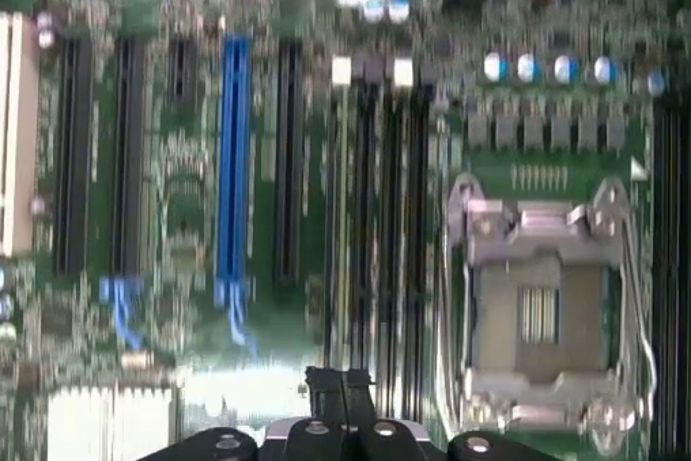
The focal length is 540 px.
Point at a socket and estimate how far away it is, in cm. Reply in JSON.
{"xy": [539, 310], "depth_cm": 20.0}
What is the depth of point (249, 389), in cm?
20.2
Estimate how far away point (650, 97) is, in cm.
20.4
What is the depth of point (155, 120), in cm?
20.5
